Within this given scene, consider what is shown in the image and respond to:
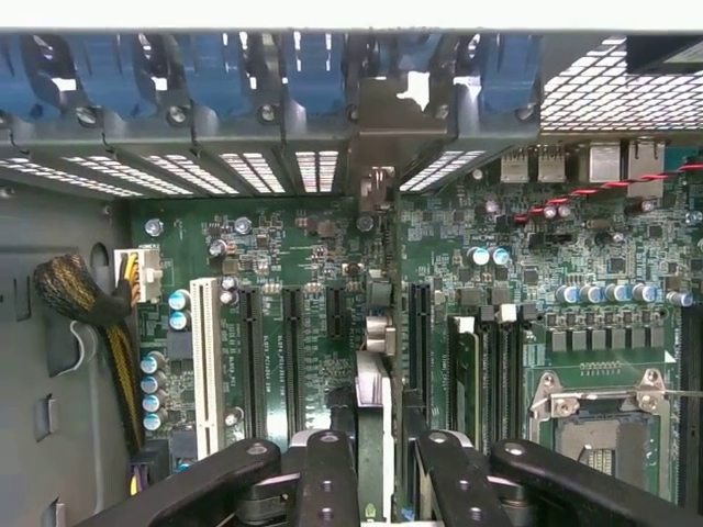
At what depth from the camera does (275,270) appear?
209 millimetres

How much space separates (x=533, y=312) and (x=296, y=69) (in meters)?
0.170

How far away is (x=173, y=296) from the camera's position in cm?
20.0

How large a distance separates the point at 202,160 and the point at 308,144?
3.4 centimetres

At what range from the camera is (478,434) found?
210mm

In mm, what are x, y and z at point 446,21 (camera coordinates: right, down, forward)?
(14, -35, 61)

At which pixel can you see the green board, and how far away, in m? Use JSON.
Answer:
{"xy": [317, 265], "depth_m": 0.210}

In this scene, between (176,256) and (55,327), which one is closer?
(55,327)

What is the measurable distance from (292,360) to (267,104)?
0.457 ft

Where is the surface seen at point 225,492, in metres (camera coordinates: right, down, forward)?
(-0.026, 0.046, 0.088)

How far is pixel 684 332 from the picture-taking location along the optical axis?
22.3cm

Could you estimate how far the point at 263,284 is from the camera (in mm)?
209

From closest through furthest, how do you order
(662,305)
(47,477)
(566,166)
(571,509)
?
1. (571,509)
2. (47,477)
3. (566,166)
4. (662,305)

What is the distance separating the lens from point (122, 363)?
0.628 feet

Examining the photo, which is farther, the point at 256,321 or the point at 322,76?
the point at 256,321

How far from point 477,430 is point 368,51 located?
0.589 ft

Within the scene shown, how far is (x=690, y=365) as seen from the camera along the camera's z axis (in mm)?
224

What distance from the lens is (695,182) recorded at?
221 millimetres

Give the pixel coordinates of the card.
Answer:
(374,406)
